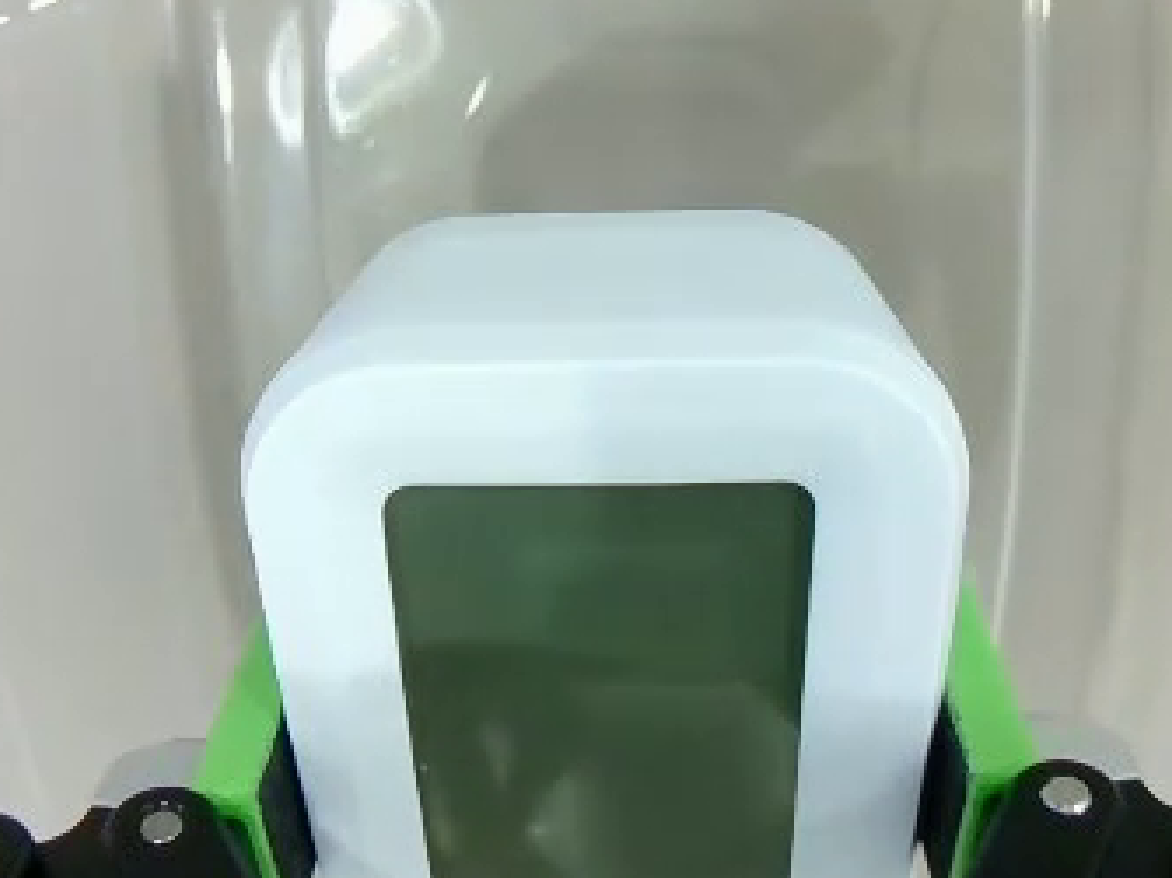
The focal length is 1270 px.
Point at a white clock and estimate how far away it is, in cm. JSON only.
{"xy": [610, 487], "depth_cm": 10.5}
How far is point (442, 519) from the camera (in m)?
0.106
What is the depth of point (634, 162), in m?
0.200
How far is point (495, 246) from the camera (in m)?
0.131
